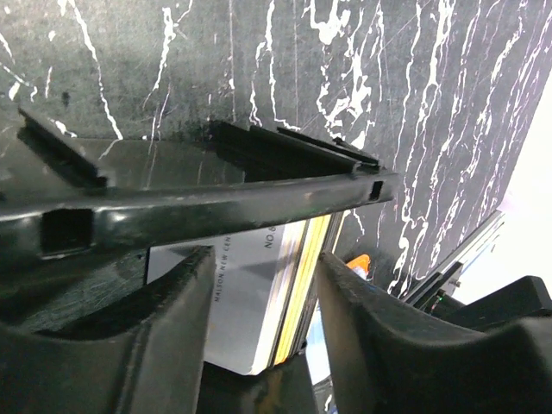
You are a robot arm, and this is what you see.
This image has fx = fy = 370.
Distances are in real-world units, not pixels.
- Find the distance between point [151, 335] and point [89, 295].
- About 9.0 cm
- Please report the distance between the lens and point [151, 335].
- About 7.1 cm
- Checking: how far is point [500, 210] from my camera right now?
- About 70.9 cm
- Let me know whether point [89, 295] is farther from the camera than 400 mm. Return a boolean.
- False
